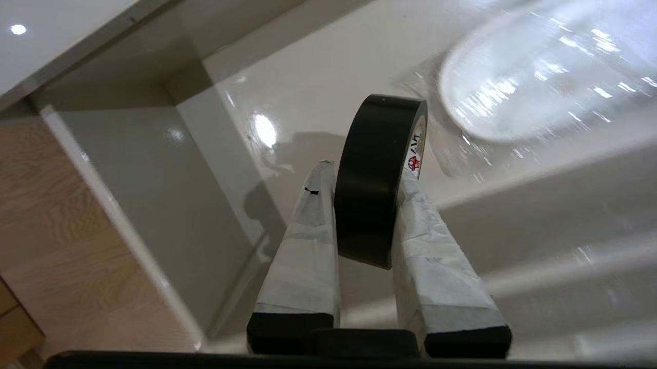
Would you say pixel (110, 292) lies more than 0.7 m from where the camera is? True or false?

true

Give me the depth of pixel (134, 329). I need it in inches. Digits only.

47.8

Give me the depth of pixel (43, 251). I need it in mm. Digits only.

1139

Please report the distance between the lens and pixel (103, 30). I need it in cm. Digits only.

20.7

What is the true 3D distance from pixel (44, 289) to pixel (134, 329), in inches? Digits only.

14.5

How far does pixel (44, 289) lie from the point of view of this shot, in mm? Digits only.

1222

